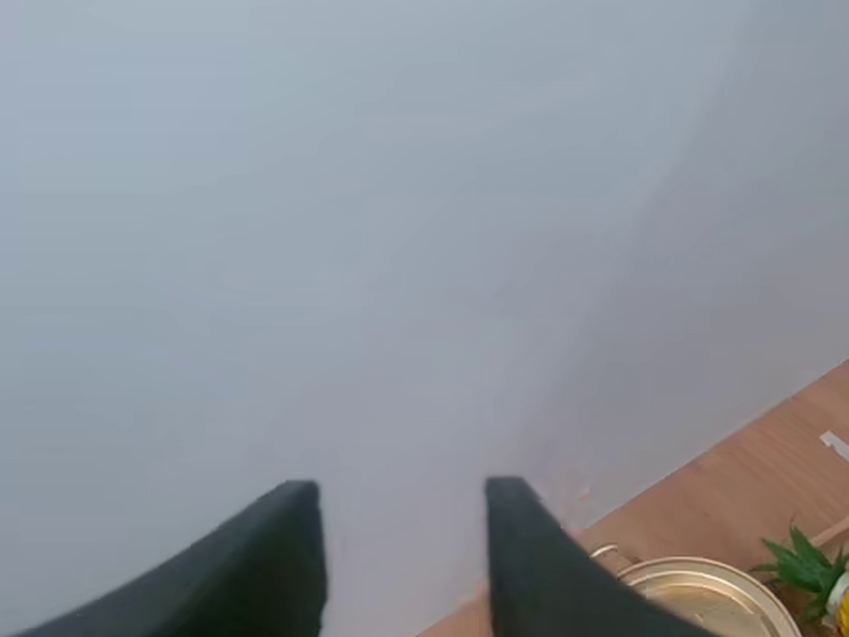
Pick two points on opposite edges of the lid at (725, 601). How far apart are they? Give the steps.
Physical span ≈ 12.2 cm
Edges: (639, 563), (802, 635)
Apparent span = √((802 - 639)² + (635 - 563)²) = 178 px
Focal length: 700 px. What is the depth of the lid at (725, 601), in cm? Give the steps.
Depth = focal length × physical span / apparent span = 700 × 12.2 / 178 = 48.0 cm
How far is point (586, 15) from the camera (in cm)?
43.3
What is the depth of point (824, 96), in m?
0.524
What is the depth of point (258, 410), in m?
0.487
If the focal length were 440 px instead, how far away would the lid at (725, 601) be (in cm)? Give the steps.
Depth = focal length × physical span / apparent span = 440 × 12.2 / 178 = 30.2 cm
